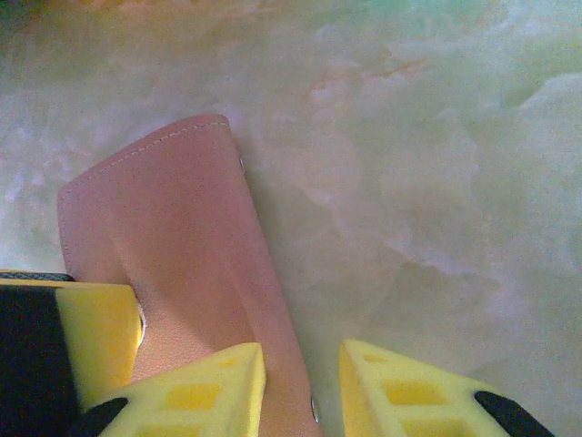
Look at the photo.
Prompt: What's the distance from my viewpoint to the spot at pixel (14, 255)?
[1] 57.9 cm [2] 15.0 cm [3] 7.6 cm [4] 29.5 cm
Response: 2

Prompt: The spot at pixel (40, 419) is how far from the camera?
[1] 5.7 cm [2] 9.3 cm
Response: 1

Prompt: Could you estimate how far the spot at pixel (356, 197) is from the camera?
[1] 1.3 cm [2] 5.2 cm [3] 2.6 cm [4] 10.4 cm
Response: 4

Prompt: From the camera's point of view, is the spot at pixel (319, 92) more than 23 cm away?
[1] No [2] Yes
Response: 1

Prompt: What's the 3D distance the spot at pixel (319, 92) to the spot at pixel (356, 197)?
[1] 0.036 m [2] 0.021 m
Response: 1

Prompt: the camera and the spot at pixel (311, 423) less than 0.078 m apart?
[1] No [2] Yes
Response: 1

